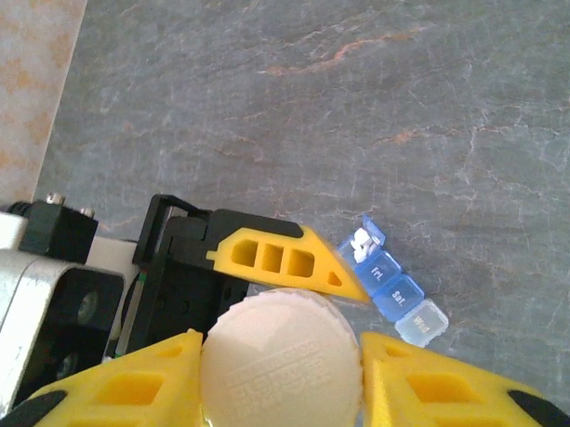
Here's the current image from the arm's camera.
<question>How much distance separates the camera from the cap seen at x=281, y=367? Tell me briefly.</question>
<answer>The distance from the camera to the cap seen at x=281, y=367 is 83 mm.</answer>
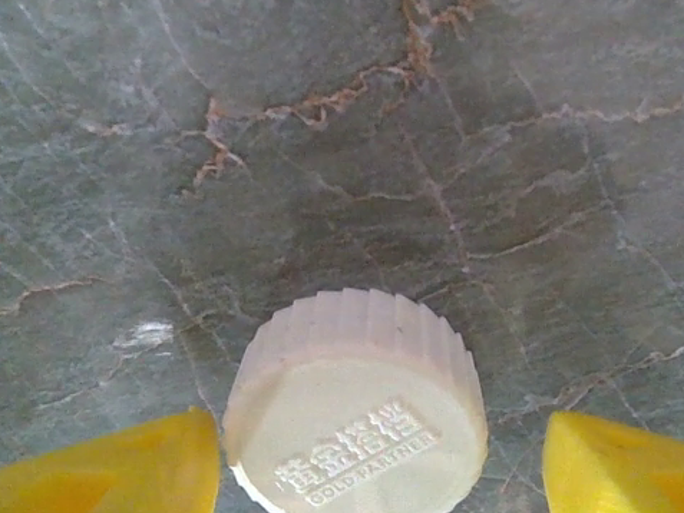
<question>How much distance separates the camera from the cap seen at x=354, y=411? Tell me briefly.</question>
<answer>The distance from the camera to the cap seen at x=354, y=411 is 83 mm.</answer>
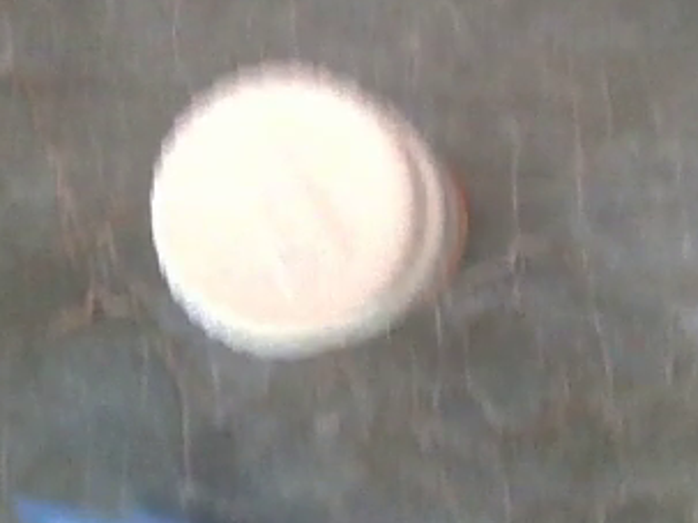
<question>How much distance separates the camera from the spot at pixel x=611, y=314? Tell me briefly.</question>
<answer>The distance from the camera to the spot at pixel x=611, y=314 is 203 mm.</answer>
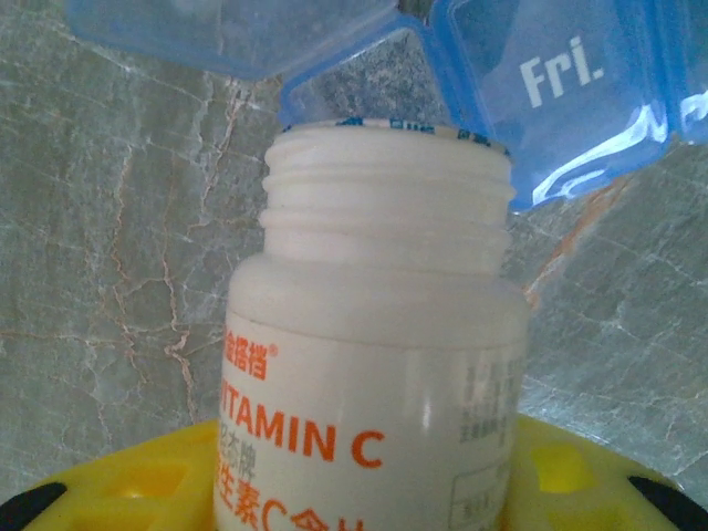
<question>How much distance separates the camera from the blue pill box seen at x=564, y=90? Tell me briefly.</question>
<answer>The distance from the camera to the blue pill box seen at x=564, y=90 is 67 mm.</answer>
